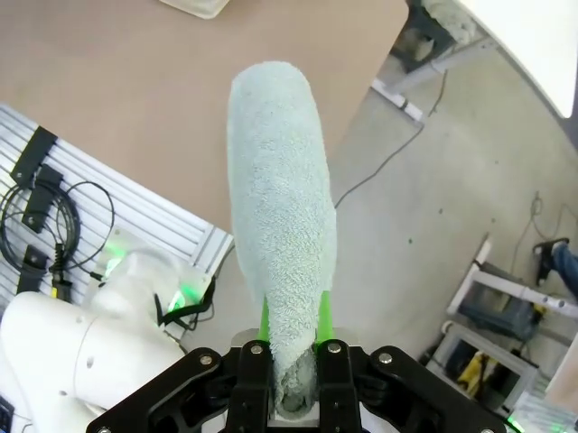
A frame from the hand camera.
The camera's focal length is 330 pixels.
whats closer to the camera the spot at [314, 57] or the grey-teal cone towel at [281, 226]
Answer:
The grey-teal cone towel at [281, 226].
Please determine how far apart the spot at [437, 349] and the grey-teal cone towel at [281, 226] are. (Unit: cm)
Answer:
188 centimetres.
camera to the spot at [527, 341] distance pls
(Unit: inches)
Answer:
57 inches.
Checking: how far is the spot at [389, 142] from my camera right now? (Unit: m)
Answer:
1.54 metres.
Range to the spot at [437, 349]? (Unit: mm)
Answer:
1661 millimetres.
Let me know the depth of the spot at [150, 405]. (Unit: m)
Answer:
0.08 metres.
